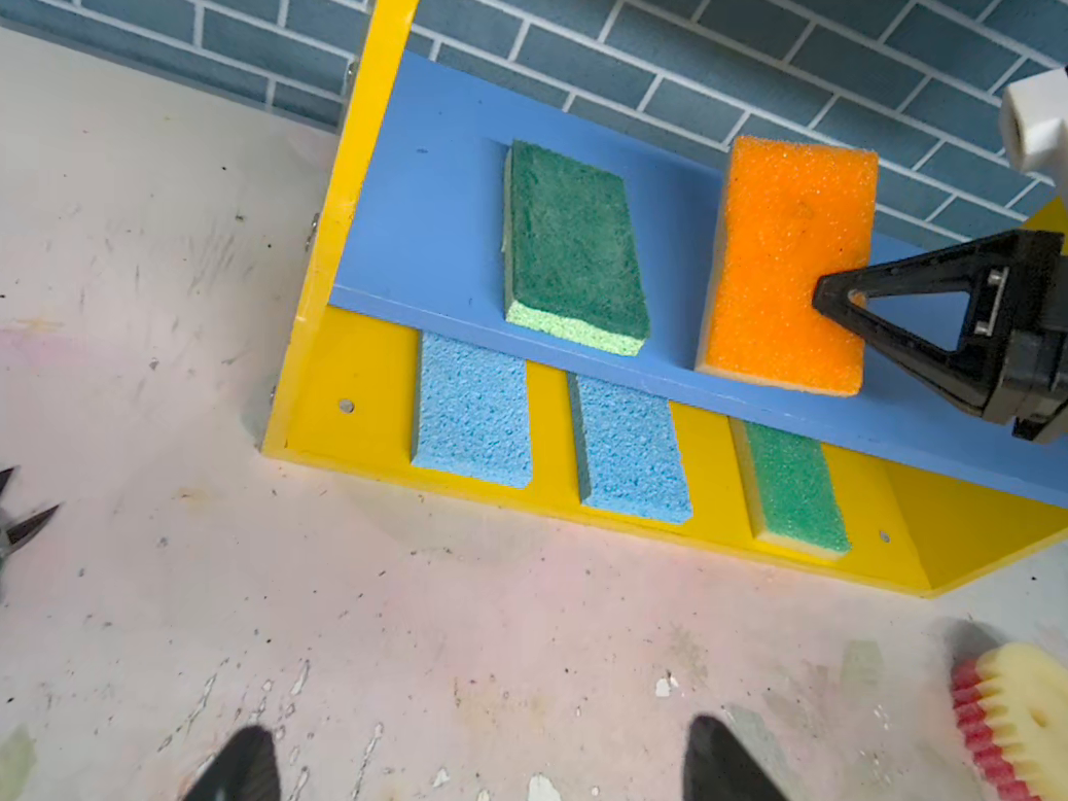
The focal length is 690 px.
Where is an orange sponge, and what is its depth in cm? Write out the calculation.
Position in the image: (798, 208)
Edges: (777, 385), (812, 144)
Apparent span = √((812 - 777)² + (385 - 144)²) = 244 px
Real span ≈ 11.0 cm
Distance from the camera = focal length × real span / apparent span = 690 × 11.0 / 244 = 31.1 cm
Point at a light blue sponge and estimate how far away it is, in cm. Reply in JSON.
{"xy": [627, 440], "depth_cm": 47.7}
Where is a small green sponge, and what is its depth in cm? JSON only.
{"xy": [784, 469], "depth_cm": 51.3}
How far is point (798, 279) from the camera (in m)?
0.319
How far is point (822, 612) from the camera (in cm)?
49.2
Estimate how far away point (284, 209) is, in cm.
52.4
